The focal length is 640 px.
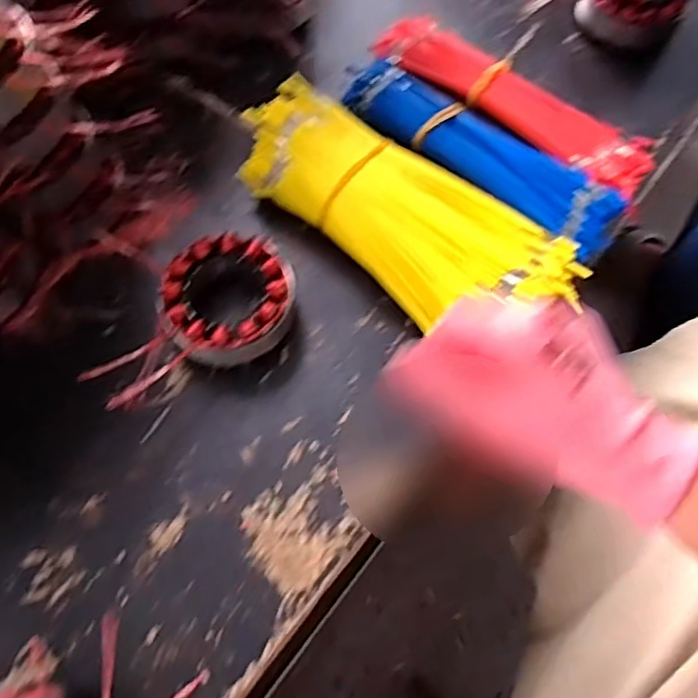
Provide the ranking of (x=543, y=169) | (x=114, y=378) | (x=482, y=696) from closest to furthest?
(x=114, y=378)
(x=543, y=169)
(x=482, y=696)

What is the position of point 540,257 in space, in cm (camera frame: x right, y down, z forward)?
(12.7, -6.1, 42.4)

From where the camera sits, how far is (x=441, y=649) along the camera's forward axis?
2.839ft

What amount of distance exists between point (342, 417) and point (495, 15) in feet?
1.387

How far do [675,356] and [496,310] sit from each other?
0.834ft

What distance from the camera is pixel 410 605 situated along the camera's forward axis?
883mm

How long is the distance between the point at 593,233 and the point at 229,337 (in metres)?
0.271

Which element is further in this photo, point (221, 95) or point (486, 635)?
point (486, 635)

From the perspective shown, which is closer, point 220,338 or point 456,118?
point 220,338

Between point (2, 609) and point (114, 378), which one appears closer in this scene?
point (2, 609)

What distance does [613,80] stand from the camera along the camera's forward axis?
58.1cm

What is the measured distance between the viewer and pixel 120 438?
1.370 feet

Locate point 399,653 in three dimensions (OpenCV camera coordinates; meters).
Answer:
(0.068, 0.409, 0.855)

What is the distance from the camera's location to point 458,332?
1.011ft

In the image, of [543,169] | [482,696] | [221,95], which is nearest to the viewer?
[543,169]

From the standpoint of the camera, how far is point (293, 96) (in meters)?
0.474

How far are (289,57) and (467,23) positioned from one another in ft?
0.604

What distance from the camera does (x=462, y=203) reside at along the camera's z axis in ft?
1.445

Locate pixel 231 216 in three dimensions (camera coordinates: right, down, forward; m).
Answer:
(-0.092, -0.104, 0.498)

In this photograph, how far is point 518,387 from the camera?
0.302 metres

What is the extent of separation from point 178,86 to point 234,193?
11.7 cm

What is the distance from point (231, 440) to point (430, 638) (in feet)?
1.952

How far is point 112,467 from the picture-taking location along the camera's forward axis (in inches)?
16.18
